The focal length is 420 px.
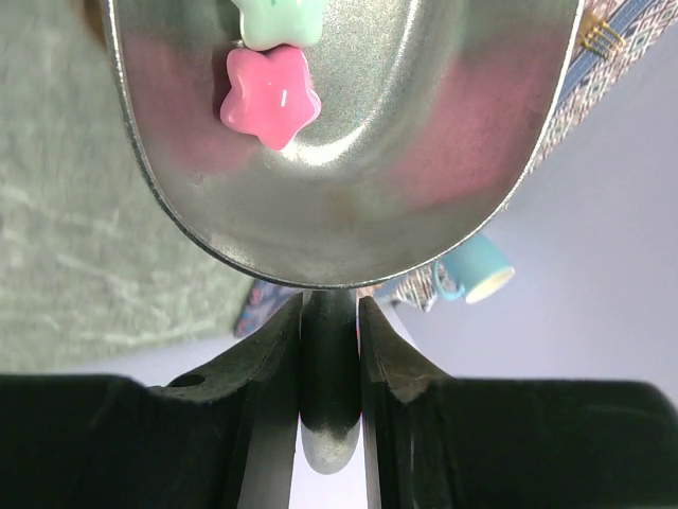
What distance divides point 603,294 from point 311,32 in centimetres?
59.3

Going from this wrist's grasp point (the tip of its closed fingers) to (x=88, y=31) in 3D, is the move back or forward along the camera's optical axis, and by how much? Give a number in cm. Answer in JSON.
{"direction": "forward", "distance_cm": 6.6}

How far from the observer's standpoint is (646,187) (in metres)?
0.518

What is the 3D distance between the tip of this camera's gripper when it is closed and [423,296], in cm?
64.1

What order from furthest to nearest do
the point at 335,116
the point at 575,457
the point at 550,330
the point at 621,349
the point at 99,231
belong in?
the point at 550,330 → the point at 621,349 → the point at 99,231 → the point at 335,116 → the point at 575,457

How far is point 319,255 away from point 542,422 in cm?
7.3

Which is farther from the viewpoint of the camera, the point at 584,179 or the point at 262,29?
the point at 584,179

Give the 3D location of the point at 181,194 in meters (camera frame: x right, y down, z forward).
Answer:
(-0.033, -0.011, 0.082)

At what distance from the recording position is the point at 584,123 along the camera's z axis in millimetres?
577

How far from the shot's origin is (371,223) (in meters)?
0.108

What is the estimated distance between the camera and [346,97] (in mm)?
108

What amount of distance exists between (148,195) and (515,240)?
53.8 cm

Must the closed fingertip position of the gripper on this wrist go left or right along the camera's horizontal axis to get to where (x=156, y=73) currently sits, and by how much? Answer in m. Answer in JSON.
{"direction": "left", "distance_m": 0.029}

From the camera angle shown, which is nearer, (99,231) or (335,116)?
(335,116)

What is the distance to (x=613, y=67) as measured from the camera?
49.0 centimetres

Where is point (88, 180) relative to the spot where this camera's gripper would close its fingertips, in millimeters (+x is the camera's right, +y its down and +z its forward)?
(-173, -68, 135)

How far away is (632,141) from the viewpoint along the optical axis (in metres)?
0.530

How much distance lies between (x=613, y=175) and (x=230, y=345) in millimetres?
571

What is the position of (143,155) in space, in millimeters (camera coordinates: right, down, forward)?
(-36, -17, 73)

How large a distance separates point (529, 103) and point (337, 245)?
53 mm

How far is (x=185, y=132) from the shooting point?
0.086 metres

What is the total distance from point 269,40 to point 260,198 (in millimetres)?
36

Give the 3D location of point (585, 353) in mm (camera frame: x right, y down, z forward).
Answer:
(333, 141, 577)

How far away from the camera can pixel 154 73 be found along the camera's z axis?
0.245 feet

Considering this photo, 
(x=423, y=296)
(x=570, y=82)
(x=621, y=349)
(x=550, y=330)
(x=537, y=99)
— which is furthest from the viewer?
(x=423, y=296)

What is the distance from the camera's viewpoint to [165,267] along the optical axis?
39.4 centimetres

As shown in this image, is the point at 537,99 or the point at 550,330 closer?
the point at 537,99
